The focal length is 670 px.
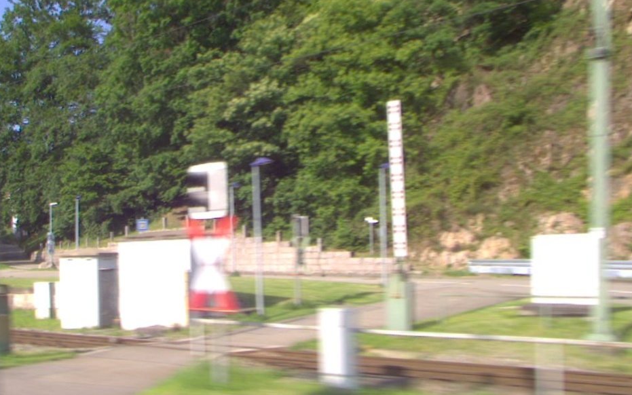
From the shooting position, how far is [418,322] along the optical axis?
1839 cm

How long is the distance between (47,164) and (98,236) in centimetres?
1099

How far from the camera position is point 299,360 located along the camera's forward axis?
41.0ft

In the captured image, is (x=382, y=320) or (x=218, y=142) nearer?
(x=382, y=320)

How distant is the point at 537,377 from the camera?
1214 cm

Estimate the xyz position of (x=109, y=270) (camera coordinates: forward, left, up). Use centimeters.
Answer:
(2166, 694, -232)

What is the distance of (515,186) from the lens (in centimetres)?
3929

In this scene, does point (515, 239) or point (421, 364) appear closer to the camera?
point (421, 364)

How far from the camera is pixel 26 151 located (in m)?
74.8

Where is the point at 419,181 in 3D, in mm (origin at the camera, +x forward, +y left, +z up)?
(41202, -5879, 808)

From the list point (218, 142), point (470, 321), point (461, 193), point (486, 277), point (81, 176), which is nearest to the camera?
point (470, 321)

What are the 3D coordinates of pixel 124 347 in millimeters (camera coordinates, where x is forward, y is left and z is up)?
(14405, 4297, -3238)

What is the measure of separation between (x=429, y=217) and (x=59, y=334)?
25.9m

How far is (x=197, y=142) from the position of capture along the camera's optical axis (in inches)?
1763

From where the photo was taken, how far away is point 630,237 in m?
32.7

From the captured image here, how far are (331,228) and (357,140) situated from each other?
573 centimetres

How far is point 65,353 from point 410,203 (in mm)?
28952

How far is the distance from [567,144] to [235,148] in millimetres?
19176

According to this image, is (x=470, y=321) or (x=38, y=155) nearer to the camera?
(x=470, y=321)

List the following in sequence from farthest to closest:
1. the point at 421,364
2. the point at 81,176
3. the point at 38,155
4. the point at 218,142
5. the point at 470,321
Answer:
the point at 38,155
the point at 81,176
the point at 218,142
the point at 470,321
the point at 421,364

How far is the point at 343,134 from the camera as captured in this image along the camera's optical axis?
43726 mm

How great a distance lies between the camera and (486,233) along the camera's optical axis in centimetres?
3858

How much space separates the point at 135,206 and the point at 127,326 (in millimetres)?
42380
